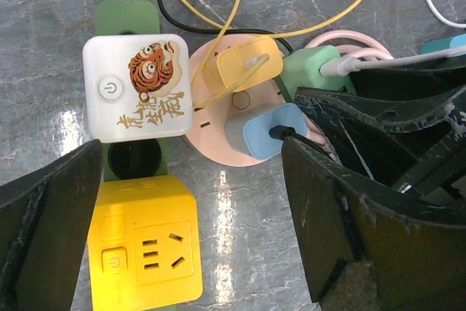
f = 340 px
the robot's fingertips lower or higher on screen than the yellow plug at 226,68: Lower
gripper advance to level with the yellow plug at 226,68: 7.1 cm
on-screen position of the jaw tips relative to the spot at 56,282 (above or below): Above
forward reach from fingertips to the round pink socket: 6.1 cm
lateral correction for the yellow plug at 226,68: Right
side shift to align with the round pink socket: Right 1.0 cm
